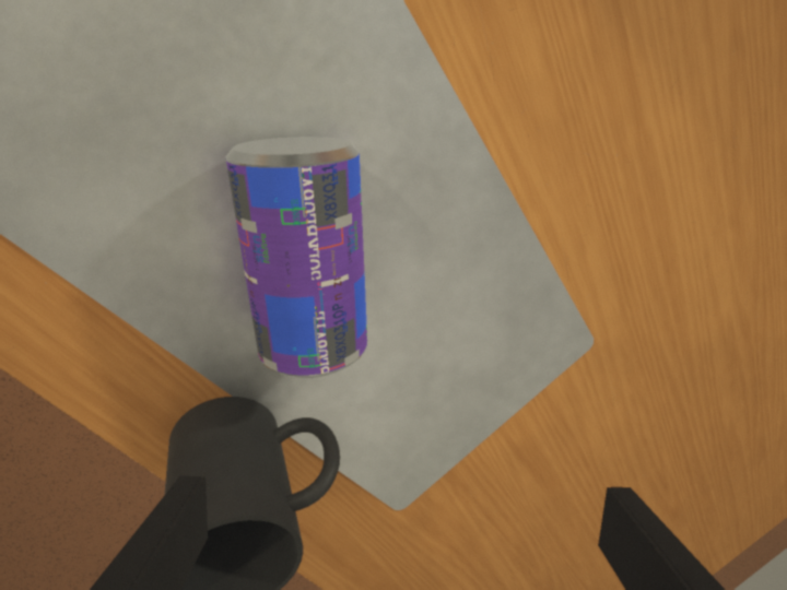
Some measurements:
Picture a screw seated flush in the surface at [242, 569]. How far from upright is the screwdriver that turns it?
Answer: Approx. 90°.
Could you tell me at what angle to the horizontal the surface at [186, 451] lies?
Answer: Approx. 90°.
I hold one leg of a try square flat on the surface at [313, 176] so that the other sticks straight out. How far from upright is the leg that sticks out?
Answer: Approx. 5°.
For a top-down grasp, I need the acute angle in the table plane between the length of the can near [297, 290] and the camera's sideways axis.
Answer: Approx. 89°.
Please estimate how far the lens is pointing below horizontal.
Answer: Approx. 58°.
